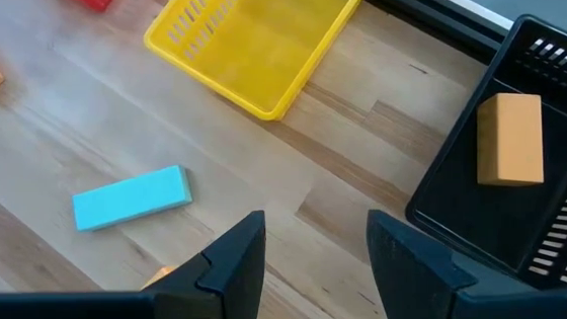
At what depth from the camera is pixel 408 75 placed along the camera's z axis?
26.6 centimetres

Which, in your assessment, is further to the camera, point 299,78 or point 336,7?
point 336,7

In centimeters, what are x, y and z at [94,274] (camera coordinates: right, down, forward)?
(-15.2, 9.3, 26.1)

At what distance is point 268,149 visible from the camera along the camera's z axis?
26.7 cm

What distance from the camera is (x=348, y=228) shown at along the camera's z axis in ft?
0.816

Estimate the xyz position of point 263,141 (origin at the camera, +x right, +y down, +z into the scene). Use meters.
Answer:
(-0.016, -0.015, 0.268)

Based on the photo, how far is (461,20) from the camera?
0.829 ft

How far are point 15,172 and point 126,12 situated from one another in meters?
0.172

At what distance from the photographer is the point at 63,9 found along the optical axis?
31.2 cm

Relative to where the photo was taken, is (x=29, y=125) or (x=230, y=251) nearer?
(x=230, y=251)

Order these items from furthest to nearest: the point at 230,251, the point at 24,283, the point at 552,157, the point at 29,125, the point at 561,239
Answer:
the point at 29,125 → the point at 24,283 → the point at 552,157 → the point at 561,239 → the point at 230,251

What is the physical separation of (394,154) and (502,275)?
7.90 inches

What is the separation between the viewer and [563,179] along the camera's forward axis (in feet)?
0.775

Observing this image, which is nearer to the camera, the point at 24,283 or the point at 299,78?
the point at 299,78

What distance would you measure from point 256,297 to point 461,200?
0.210 m

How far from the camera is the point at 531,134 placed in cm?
21.6

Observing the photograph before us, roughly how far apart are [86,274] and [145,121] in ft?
0.439

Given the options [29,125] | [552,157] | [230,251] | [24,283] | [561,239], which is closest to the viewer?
[230,251]

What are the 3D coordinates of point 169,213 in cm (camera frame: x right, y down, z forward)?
(-9.2, 4.3, 26.5)

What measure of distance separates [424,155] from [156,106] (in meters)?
0.225

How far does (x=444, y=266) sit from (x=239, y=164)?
0.213 metres

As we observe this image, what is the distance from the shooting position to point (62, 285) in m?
0.262

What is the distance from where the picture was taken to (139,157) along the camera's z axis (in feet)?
0.907
